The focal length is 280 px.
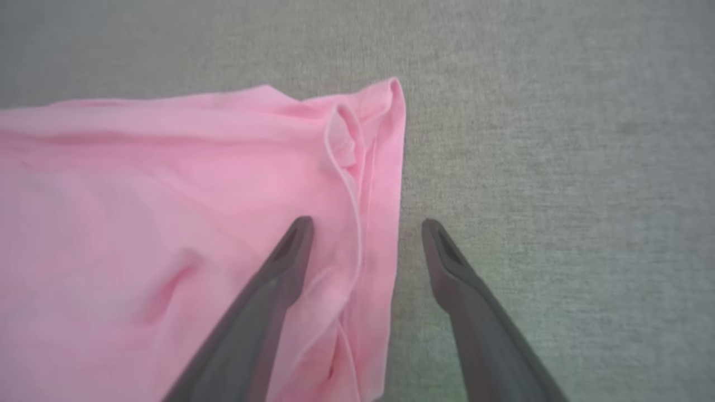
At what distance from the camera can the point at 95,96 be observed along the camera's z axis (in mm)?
166

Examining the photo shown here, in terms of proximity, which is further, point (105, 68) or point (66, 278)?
point (105, 68)

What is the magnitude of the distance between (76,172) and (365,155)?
5.70 inches

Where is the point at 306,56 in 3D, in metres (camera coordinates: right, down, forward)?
(-0.027, -0.076, 0.144)

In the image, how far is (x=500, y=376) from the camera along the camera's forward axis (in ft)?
0.18

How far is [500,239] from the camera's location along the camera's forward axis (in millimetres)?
105

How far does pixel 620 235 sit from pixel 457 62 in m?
0.10

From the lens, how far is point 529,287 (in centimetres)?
10.0

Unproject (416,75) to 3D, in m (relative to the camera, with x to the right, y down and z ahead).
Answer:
(0.027, -0.059, 0.129)

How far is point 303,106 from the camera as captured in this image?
0.12 metres

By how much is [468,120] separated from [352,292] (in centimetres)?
8.6

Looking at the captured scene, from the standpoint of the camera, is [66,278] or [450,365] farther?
[66,278]

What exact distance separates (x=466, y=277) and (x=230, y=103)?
12.2cm

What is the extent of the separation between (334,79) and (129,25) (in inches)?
6.50

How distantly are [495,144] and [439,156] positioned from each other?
23 millimetres

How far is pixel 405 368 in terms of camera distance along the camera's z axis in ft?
0.34

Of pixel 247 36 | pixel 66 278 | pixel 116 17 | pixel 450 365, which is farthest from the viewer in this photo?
pixel 116 17

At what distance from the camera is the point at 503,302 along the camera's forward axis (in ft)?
0.33

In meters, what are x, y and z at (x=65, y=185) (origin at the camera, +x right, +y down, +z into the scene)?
(-0.144, -0.008, 0.130)

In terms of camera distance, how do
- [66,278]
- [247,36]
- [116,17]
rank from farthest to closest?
[116,17] > [247,36] > [66,278]

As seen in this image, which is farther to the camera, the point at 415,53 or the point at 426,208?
the point at 415,53

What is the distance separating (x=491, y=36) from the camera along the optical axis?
12.8 cm

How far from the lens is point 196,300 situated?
10.7cm
